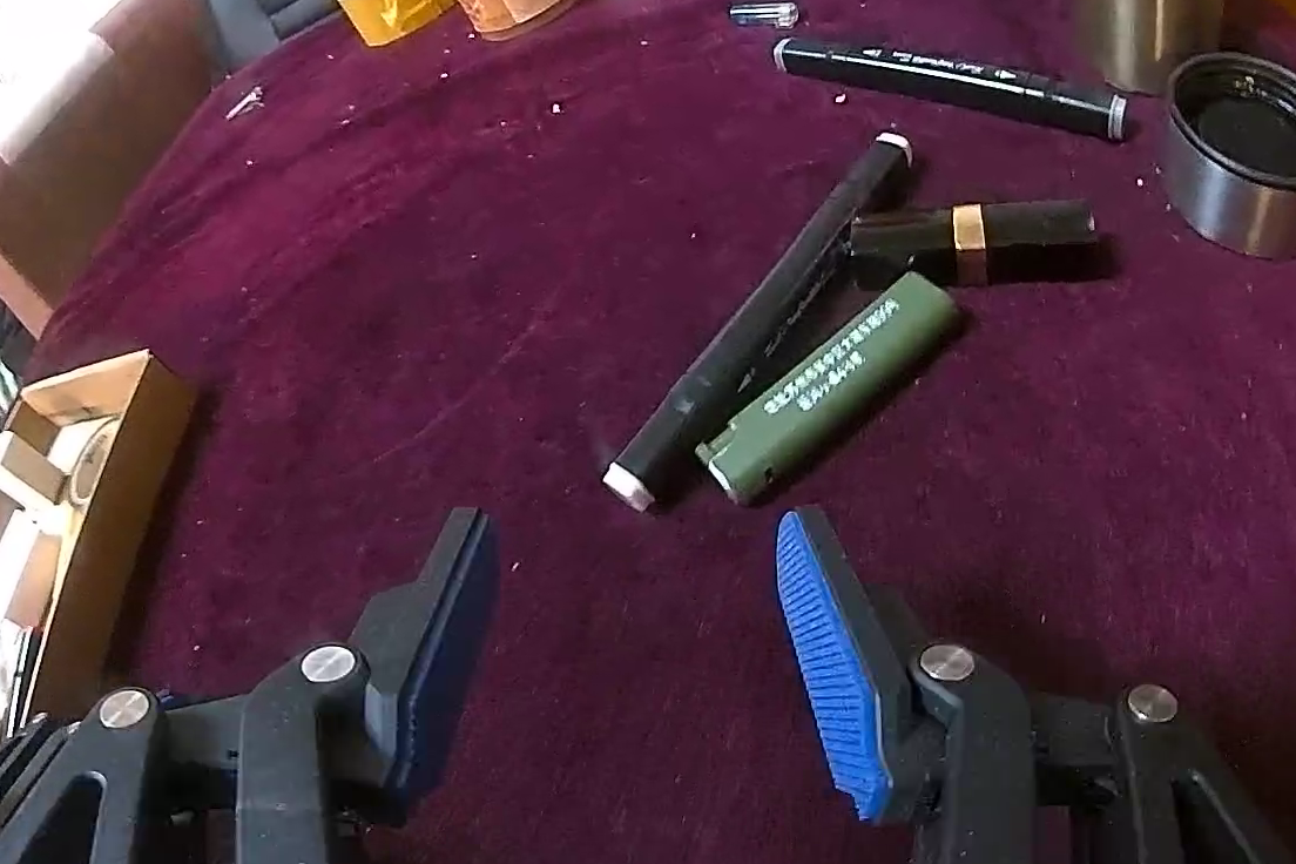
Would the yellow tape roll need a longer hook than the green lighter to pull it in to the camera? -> yes
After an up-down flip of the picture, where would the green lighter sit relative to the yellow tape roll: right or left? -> right
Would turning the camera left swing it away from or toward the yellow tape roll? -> toward
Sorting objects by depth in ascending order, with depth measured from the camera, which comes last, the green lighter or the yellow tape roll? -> the yellow tape roll
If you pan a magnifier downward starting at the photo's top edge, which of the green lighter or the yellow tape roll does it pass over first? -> the yellow tape roll
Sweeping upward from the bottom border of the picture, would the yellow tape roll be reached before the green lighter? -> no
